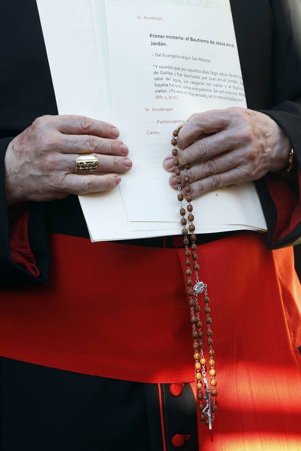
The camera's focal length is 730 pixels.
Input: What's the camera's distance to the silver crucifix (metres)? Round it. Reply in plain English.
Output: Looks like 1.02 metres.
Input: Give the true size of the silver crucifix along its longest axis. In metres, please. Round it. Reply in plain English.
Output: Best guess, 0.07 metres.
